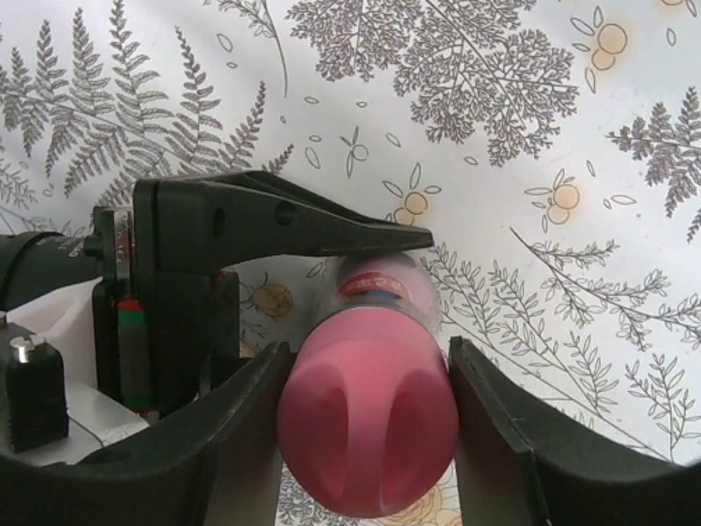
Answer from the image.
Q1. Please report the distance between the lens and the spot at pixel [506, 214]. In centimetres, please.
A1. 22.4

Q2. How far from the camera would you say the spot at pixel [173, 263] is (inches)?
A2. 5.6

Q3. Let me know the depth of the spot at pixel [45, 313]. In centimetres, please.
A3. 12.9

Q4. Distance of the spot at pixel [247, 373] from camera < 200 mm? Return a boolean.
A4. True

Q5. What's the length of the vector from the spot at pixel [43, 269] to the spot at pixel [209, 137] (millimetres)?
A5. 100

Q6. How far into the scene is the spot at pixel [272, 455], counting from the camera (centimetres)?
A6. 11.4

